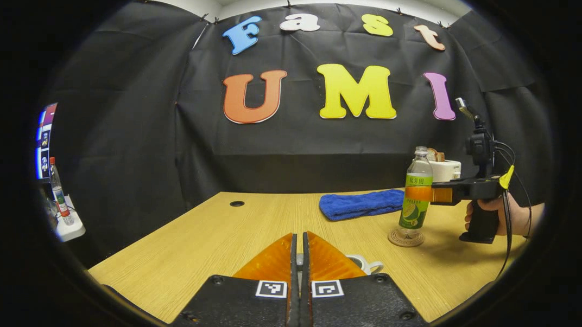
i need the depth for the wooden table at 212,235
33.8 centimeters
Can you measure the wooden table at 212,235 to the bottle at 416,197?
43.9 centimeters
For the log: distance between the surface at 336,167 and the teapot lid at 299,260?
61.2 centimeters
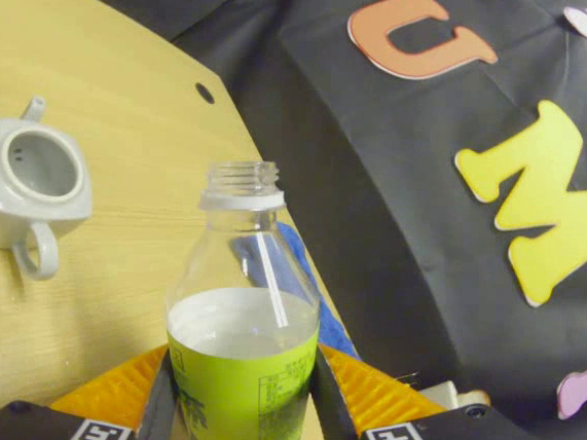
i need the depth for the surface at 487,299
52.9 centimeters
Can you measure the surface at 41,318 to the surface at 443,335?
61.6 centimeters
For the log: distance between the surface at 179,301 and the surface at 100,174?
25.0 centimeters
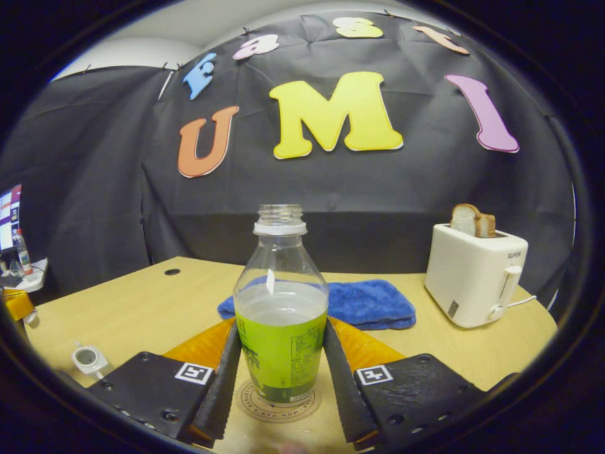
i need the depth for the blue cloth at 367,302
32.4 centimeters
Can you measure the blue cloth at 367,302 to the surface at 403,171?
34.9 centimeters
For the log: distance between the surface at 174,226 and the surface at 283,232?
88.1 centimeters
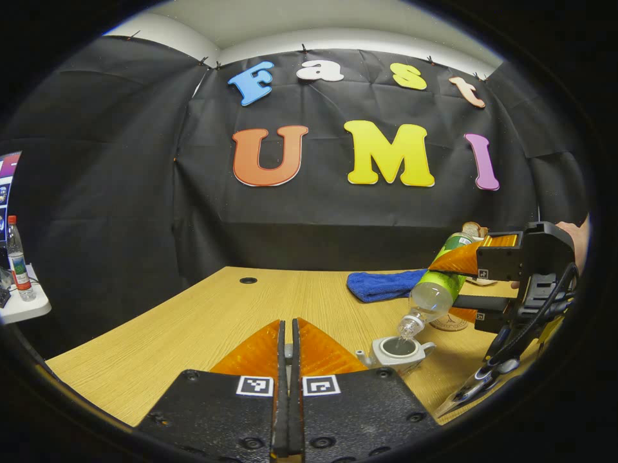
i need the depth for the bottle at 434,294
17.7 centimeters
Can you measure the wooden table at 209,321 to the white teapot at 398,350?
31.0 centimeters
For the log: distance between the bottle at 434,294 and the blue cloth at 384,285?
29.2 centimeters
